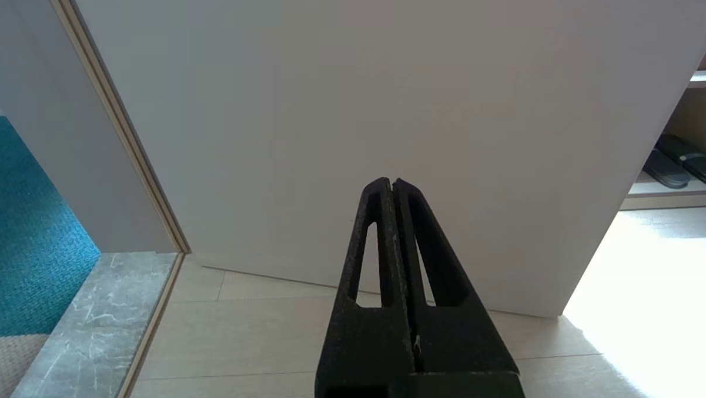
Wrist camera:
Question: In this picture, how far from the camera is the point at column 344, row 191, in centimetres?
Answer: 74.7 cm

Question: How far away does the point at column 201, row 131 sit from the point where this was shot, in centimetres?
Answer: 75.4 cm

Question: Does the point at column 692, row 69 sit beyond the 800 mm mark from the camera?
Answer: No

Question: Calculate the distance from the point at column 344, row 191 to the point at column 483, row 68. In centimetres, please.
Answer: 33.6 cm

